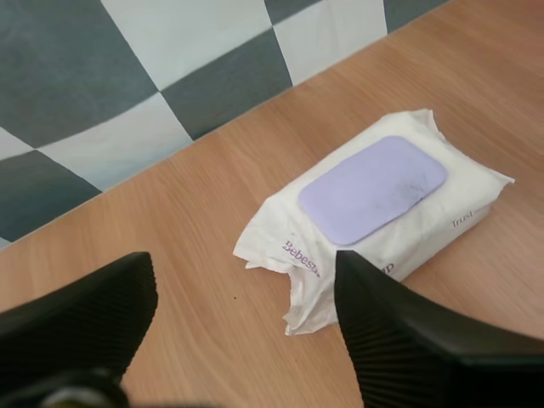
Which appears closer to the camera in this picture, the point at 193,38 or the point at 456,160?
the point at 456,160

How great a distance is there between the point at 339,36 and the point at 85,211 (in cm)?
40.1

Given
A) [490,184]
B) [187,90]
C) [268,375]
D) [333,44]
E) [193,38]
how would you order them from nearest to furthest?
[490,184]
[268,375]
[193,38]
[187,90]
[333,44]

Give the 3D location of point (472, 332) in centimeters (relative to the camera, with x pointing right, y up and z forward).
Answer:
(3.6, -2.4, 6.0)

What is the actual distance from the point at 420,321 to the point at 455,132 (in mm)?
355

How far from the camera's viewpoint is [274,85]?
0.44 m

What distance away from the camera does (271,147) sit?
0.41 metres

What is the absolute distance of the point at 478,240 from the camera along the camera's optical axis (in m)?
0.30

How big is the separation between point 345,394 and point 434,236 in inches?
5.64

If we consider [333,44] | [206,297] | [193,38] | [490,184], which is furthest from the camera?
[333,44]

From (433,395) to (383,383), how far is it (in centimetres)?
2.3

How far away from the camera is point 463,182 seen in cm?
25.9

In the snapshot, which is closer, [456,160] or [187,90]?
[456,160]

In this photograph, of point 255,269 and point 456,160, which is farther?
point 255,269

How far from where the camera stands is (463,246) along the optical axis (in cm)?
29.8

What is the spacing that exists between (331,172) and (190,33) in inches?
8.76

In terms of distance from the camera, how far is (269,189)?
37.5cm

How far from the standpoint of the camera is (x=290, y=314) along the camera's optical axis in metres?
0.28

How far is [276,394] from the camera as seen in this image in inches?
10.66

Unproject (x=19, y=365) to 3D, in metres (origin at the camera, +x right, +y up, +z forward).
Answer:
(-0.048, -0.031, 0.061)

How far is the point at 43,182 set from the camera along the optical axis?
0.40 meters

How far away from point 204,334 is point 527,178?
343 millimetres

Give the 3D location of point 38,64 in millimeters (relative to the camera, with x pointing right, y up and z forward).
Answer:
(-226, 131, 309)
